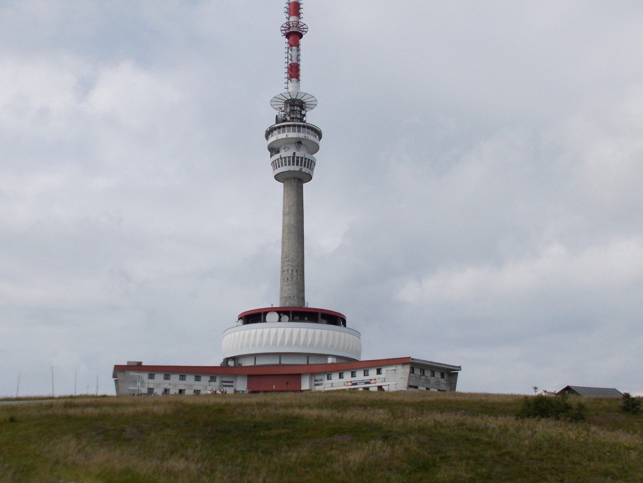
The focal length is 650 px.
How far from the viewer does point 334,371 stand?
6918 cm

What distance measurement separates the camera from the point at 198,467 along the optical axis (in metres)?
24.4

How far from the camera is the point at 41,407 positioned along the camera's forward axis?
39667mm

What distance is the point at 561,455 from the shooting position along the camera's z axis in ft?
93.6

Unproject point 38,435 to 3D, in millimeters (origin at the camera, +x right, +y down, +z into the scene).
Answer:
(-12964, 8945, 29281)

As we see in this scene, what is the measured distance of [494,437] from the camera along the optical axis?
3141cm

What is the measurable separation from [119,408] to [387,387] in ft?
99.4

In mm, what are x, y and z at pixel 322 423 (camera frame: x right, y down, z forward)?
(-16, 9632, 34582)

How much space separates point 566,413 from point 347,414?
1269 centimetres

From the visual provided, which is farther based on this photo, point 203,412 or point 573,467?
point 203,412

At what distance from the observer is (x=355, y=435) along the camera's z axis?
31.5m

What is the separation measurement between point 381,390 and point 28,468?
41181mm

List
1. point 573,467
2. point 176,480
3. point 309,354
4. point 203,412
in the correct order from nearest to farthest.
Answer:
1. point 176,480
2. point 573,467
3. point 203,412
4. point 309,354

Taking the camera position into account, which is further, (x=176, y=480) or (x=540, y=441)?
(x=540, y=441)

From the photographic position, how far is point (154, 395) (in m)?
60.1

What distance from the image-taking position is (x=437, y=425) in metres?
33.8

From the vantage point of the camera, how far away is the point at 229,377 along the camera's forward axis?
73097 millimetres

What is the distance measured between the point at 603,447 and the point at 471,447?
18.6 feet

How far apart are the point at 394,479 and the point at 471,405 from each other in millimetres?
20793

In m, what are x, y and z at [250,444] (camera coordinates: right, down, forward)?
(-3.19, 9.11, 29.20)

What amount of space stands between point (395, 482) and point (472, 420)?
1172 cm

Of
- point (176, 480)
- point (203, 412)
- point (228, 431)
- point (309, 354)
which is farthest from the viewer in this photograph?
point (309, 354)
